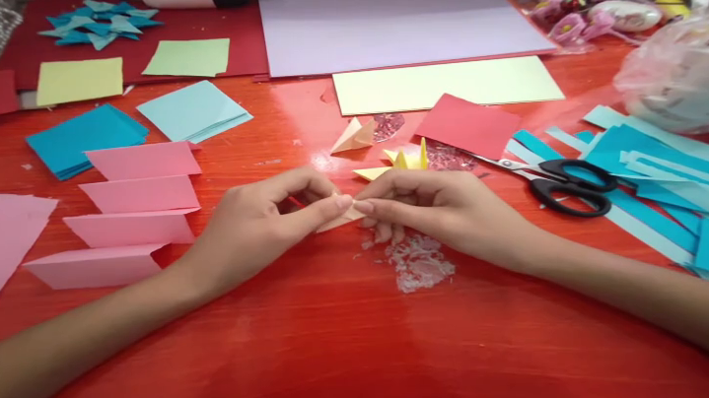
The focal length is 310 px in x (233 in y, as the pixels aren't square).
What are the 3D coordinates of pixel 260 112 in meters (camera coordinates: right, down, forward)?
(-0.090, -0.108, 0.281)

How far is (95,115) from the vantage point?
264mm

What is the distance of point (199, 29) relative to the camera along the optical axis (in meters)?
0.338

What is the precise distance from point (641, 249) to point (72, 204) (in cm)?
42.2

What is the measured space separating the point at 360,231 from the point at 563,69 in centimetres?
31.0

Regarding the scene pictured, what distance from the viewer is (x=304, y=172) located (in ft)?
0.604

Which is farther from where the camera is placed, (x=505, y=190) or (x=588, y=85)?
(x=588, y=85)

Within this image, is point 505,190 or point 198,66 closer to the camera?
point 505,190

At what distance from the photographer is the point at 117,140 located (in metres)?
0.249

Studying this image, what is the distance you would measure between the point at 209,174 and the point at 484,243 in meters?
0.210

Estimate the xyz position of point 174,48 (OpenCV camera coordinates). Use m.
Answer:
(-0.200, -0.222, 0.314)

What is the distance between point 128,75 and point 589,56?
48.0 centimetres

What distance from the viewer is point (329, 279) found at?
211 mm

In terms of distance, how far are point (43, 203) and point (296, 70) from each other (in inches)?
10.88

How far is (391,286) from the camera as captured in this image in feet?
0.698

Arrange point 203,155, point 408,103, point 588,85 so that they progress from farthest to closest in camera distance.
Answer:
point 588,85 > point 408,103 > point 203,155

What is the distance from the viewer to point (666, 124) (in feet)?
0.974

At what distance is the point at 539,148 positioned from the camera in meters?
0.283

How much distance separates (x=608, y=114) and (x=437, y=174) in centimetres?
22.7

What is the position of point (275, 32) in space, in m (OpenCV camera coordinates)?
(-0.089, -0.247, 0.331)

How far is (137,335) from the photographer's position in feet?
0.522

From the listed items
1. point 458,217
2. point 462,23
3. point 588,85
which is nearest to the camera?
point 458,217

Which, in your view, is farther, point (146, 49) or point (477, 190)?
point (146, 49)
